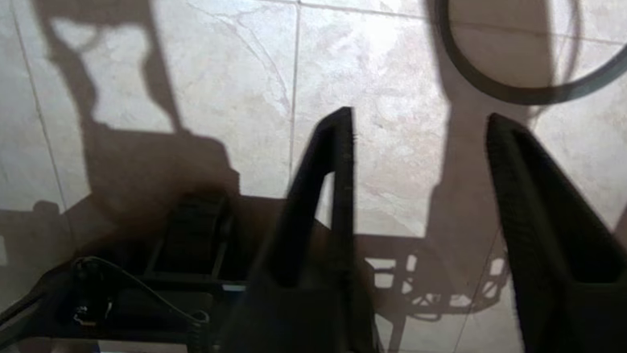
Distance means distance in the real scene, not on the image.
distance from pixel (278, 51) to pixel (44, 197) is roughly 398 mm
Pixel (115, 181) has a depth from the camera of 729 mm.
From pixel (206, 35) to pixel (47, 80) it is 202 mm.
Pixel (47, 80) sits 643 mm from the camera.
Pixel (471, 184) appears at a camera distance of 684 mm.
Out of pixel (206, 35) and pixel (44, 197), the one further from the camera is pixel (44, 197).
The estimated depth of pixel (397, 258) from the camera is 781 mm.
